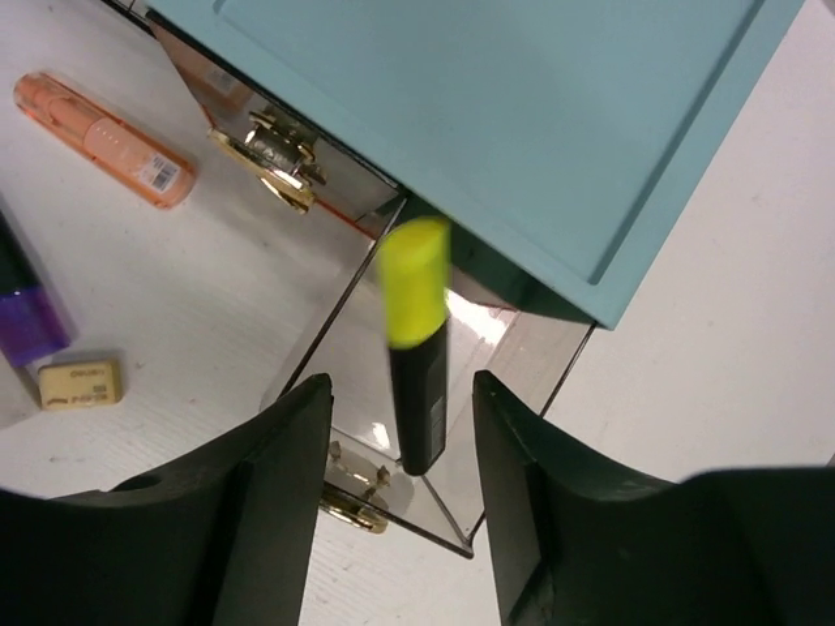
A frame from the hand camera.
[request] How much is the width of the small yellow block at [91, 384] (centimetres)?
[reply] 2.2 centimeters
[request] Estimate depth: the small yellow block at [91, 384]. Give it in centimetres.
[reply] 25.2 centimeters
